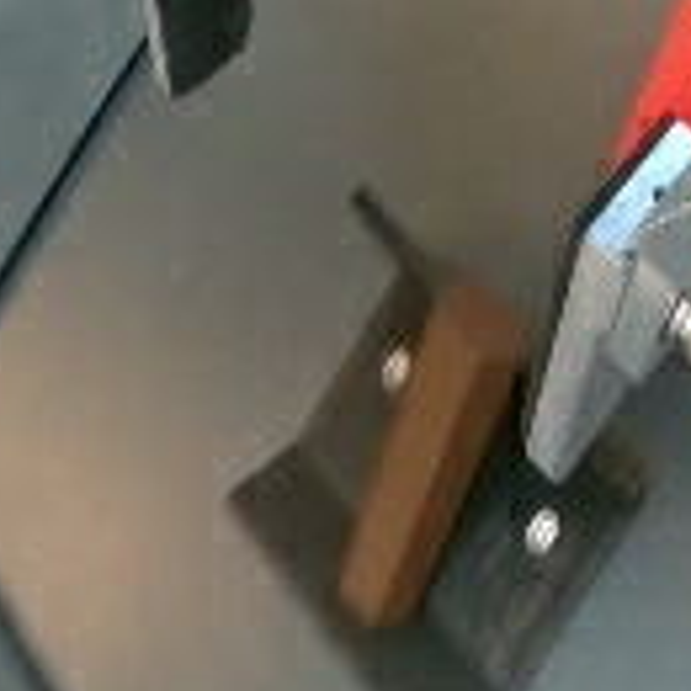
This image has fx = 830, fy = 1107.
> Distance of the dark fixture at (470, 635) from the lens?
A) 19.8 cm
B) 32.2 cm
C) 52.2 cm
B)
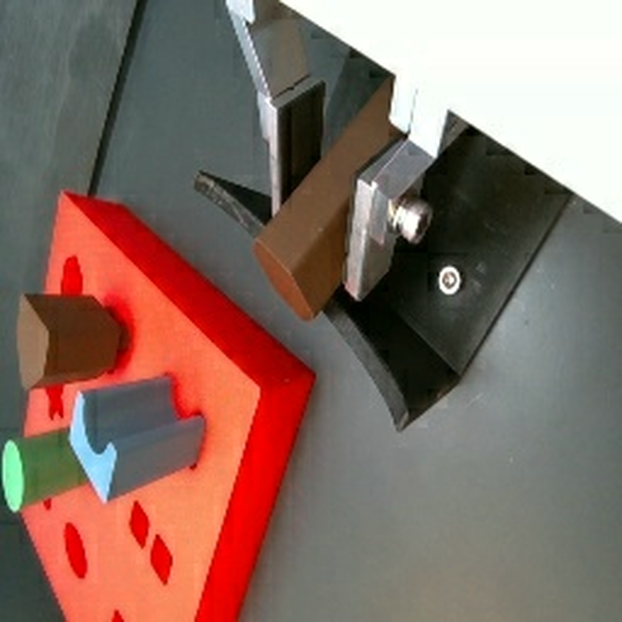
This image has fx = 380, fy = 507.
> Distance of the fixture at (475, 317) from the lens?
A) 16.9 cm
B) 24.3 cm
A)
